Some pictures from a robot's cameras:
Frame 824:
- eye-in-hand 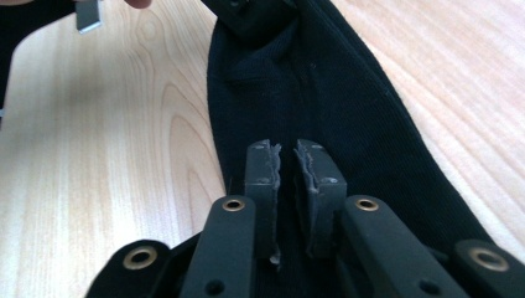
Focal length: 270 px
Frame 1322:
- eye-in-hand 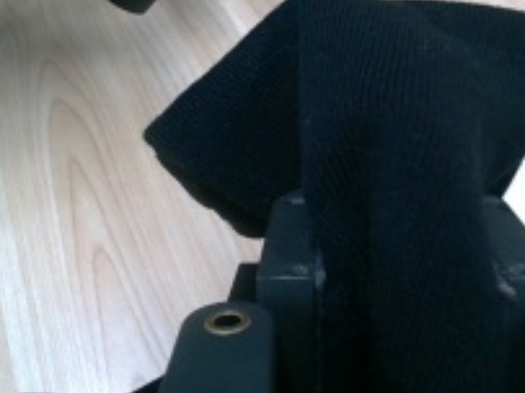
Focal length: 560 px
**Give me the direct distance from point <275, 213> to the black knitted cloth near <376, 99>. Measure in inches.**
roughly 1.0 inches

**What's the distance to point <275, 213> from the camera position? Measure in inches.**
roughly 3.7 inches

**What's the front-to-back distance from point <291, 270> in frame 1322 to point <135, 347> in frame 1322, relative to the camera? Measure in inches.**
roughly 5.6 inches

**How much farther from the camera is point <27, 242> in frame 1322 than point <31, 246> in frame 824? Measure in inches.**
4.6 inches

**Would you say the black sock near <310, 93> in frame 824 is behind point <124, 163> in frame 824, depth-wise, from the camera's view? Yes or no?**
no

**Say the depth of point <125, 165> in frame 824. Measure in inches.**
roughly 6.0 inches

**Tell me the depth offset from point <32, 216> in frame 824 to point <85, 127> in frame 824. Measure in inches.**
roughly 1.0 inches

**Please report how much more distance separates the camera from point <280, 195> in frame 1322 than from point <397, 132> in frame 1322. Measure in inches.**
roughly 1.1 inches

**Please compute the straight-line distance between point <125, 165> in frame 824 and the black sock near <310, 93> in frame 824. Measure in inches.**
roughly 4.3 inches

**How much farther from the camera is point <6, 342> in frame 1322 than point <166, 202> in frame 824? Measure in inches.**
4.1 inches

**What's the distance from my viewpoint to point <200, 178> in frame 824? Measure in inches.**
roughly 5.4 inches

